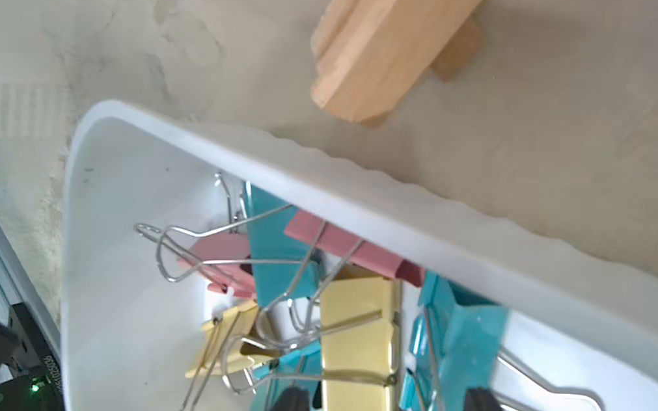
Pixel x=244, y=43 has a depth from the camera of 21.0 cm.
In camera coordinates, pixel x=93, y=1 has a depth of 31.1 cm.
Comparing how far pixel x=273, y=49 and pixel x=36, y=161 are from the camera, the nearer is pixel x=273, y=49.
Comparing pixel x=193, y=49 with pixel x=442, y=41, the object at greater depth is pixel x=193, y=49.
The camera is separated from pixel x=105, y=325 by 19.9 cm.
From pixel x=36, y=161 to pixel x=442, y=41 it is 43.0 cm.
